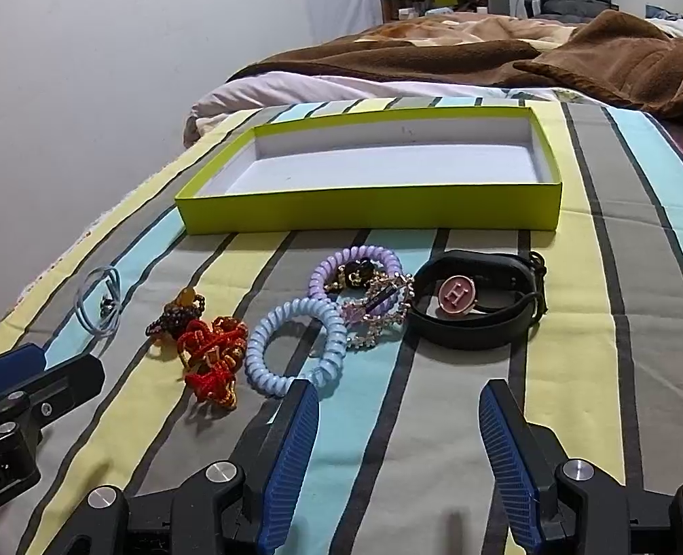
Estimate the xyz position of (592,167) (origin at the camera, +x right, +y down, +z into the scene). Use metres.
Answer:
(0.203, -0.093, 0.290)

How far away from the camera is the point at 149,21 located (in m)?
1.152

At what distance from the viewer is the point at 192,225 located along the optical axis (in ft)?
1.036

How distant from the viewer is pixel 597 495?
0.199ft

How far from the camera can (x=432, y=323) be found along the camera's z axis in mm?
185

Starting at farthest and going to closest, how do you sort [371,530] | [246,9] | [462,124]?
[246,9], [462,124], [371,530]

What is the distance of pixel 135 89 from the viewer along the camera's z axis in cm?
121.5

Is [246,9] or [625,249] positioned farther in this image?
[246,9]

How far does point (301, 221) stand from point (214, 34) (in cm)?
152.1

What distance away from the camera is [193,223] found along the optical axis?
0.313m

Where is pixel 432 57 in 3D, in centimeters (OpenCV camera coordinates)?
(17.3, -45.2, 75.7)

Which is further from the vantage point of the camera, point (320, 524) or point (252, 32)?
point (252, 32)

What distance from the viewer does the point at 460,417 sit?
15.7cm

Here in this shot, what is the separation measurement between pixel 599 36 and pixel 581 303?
2.462 feet

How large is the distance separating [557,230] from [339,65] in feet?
2.256

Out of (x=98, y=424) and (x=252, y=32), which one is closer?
(x=98, y=424)

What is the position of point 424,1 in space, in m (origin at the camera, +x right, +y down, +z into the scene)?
(0.472, -1.769, 2.216)

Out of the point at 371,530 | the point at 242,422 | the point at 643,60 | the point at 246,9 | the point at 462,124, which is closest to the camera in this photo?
the point at 371,530

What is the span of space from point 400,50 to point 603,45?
420 mm

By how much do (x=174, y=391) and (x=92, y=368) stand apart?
0.056 metres

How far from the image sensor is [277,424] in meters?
0.097

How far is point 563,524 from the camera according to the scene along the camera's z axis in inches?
2.38

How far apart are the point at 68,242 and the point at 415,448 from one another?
1402mm
